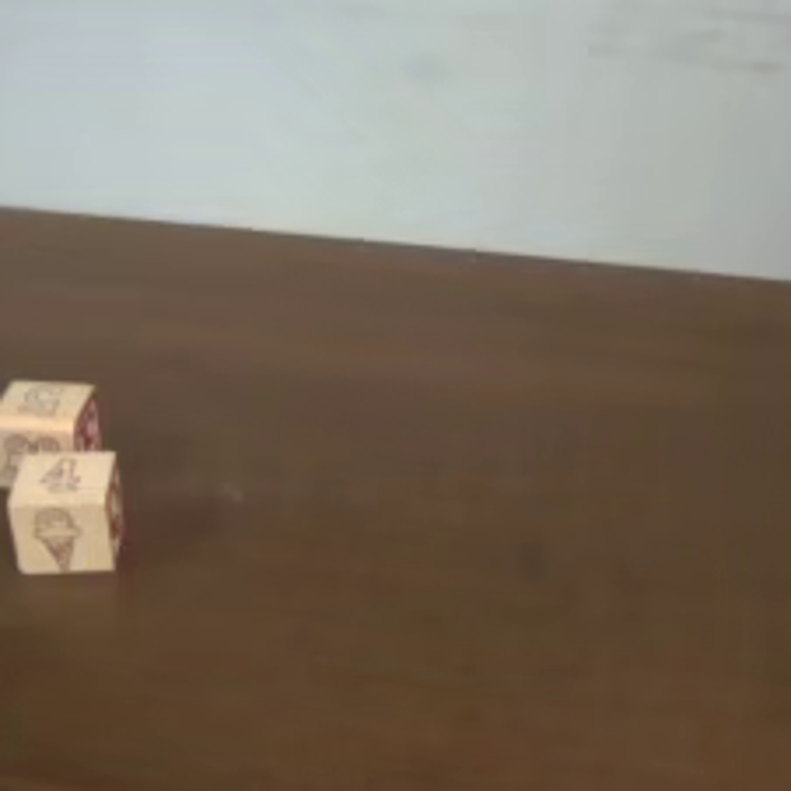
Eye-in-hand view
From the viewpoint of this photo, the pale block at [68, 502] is 14 in away.
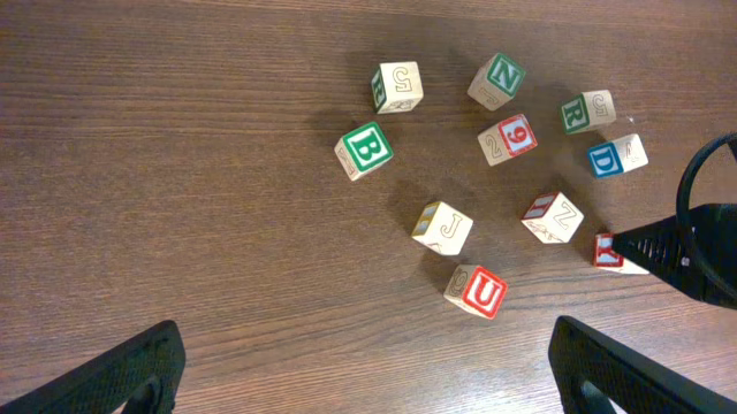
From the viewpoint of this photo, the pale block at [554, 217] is 12 in away.
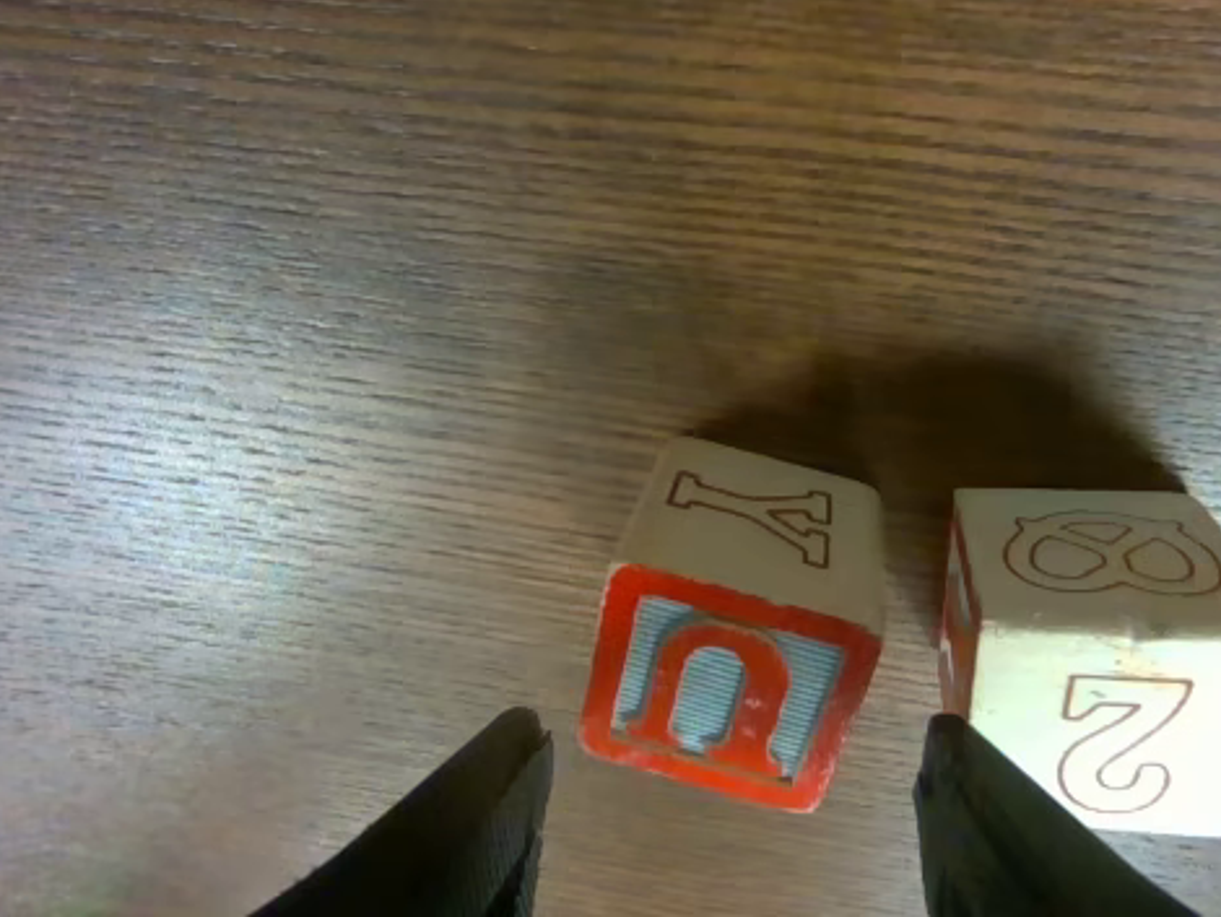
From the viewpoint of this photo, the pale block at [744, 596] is 4 in away.
